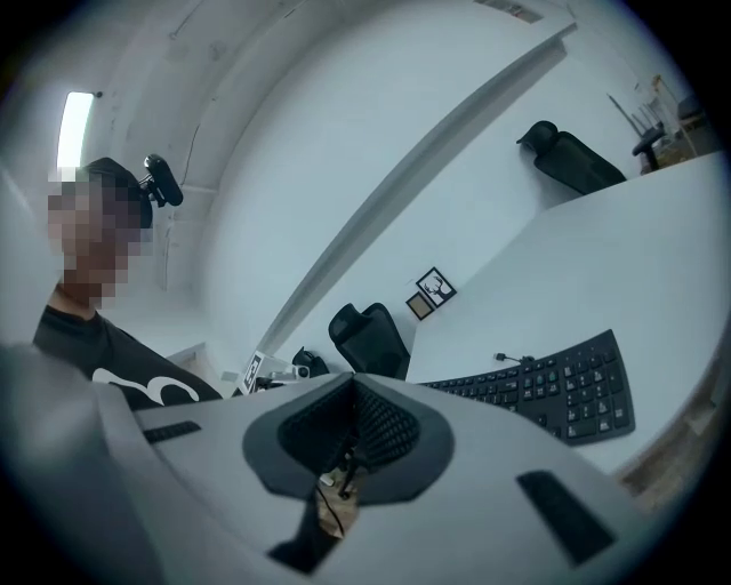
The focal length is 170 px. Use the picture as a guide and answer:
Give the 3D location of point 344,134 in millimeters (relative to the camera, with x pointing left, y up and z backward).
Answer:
(129, 973, -842)

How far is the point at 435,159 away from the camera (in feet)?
2.700

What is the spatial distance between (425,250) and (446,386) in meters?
0.797

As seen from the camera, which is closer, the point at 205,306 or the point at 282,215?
the point at 282,215

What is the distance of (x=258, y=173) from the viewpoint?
3.569 feet

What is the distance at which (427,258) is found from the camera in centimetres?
95.5

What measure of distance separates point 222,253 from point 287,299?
3.308ft

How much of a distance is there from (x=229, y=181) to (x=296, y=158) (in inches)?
34.02

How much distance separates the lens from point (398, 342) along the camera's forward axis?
927 mm

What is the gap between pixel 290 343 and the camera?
145.1 cm

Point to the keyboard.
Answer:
(549, 389)

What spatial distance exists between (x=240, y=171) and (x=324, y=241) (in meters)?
1.150

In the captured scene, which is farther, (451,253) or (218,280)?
(218,280)

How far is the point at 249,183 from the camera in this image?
1.138m

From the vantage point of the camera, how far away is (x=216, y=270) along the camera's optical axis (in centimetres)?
151.2

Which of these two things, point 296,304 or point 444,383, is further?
point 296,304

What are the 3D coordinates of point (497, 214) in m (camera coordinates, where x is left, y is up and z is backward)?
(-0.738, 0.434, -0.778)

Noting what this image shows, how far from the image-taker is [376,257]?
105.4 cm
